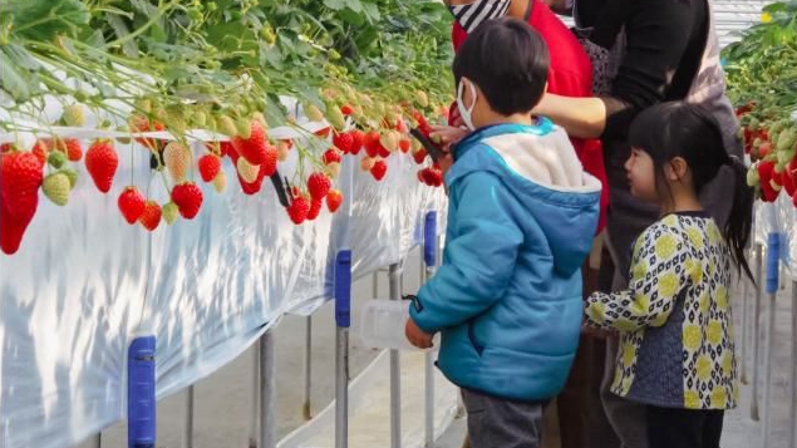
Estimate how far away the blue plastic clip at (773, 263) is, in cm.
482.4
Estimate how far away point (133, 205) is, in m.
1.763
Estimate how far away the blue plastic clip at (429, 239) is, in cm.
538.3
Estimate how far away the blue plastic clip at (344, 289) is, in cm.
366.4
